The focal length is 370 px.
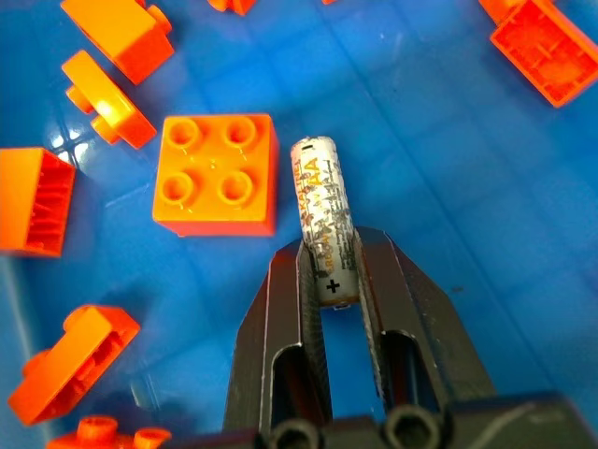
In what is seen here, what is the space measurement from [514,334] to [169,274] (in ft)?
0.348

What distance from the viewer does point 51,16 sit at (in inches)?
5.77

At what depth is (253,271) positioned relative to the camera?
11.7 centimetres

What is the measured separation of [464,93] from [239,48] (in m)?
0.083

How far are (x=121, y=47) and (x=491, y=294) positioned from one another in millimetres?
142

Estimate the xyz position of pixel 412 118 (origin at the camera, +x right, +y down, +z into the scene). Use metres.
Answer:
(0.040, -0.036, 0.125)

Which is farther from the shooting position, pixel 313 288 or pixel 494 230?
pixel 494 230

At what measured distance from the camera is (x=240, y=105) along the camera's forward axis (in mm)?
132

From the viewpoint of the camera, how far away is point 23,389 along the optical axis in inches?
3.90

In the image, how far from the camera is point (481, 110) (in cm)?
12.4

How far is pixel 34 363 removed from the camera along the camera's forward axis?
0.103m

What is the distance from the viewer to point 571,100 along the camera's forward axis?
122mm

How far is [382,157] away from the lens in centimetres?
12.2

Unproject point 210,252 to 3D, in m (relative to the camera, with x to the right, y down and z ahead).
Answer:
(-0.027, 0.009, 0.120)

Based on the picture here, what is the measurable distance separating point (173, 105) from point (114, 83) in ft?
0.066

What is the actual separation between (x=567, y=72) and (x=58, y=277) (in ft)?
0.585

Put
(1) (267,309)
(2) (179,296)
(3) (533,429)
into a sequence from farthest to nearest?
1. (2) (179,296)
2. (1) (267,309)
3. (3) (533,429)

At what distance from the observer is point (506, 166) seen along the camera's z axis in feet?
0.391

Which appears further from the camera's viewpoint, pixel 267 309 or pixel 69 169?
pixel 69 169

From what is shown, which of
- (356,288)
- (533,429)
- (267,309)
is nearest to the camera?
(533,429)

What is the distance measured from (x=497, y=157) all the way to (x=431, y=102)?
29 mm

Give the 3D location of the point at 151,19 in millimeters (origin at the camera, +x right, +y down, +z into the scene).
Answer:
(-49, -70, 125)

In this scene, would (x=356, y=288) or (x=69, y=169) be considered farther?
(x=69, y=169)
